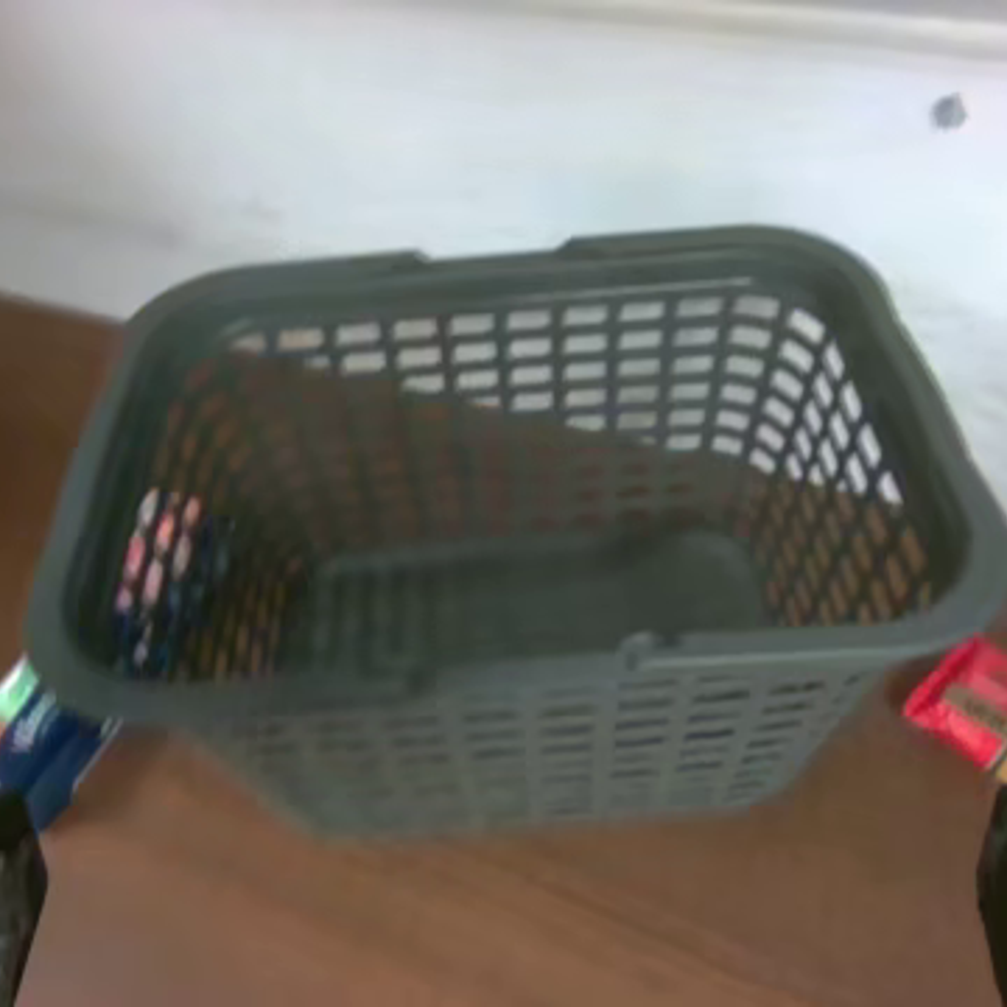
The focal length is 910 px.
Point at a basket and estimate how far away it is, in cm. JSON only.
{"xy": [566, 493], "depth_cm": 69.7}
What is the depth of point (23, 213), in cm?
92.6
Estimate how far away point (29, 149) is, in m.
0.852
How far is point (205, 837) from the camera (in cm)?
60.9
